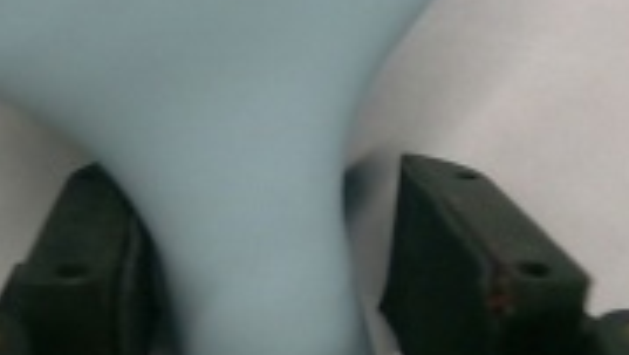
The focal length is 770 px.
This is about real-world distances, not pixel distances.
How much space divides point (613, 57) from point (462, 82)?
22mm

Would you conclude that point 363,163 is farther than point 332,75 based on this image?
Yes

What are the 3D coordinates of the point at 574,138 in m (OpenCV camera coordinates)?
(0.036, -0.005, 0.113)

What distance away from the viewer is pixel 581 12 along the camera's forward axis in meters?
0.115

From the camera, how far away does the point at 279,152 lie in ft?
0.262

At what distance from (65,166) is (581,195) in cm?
7.3

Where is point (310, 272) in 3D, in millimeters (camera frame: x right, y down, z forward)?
(-1, 10, 82)

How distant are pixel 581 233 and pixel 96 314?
2.84 inches

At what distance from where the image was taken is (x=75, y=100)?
2.98 inches

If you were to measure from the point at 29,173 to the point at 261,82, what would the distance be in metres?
0.044

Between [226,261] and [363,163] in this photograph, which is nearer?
[226,261]

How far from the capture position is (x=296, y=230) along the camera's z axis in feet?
0.267

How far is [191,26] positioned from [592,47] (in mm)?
64

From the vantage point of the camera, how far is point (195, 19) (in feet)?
0.245

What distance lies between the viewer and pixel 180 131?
0.078 metres

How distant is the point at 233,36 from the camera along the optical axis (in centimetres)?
7.6

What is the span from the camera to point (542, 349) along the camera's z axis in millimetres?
74

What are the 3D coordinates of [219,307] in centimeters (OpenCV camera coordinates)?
(-1.0, 1.4, 8.1)

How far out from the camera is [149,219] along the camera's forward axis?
8.3 centimetres

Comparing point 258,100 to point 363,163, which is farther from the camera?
point 363,163

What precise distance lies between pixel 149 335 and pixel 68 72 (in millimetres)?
31
